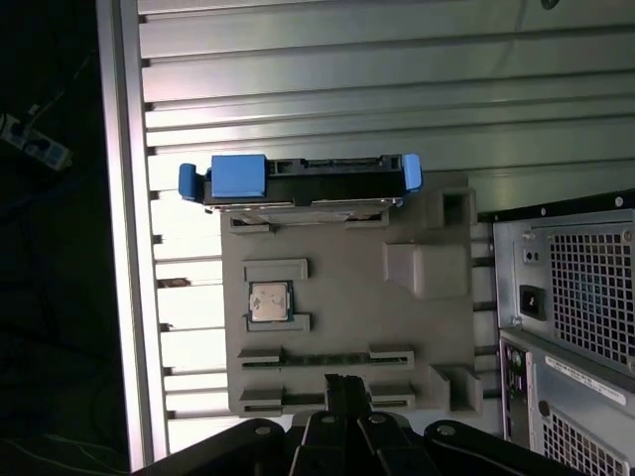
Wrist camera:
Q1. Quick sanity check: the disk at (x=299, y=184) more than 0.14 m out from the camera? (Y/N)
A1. Y

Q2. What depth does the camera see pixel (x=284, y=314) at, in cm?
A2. That's 33.0 cm.

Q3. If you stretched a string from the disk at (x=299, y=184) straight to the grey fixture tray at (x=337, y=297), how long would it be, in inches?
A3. Around 6.6 in.

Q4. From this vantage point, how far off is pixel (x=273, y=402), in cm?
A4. It's roughly 32.1 cm from the lens.

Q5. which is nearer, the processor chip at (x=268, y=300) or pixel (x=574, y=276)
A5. That would be pixel (x=574, y=276).

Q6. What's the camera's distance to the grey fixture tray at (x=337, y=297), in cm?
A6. The depth is 34.1 cm.

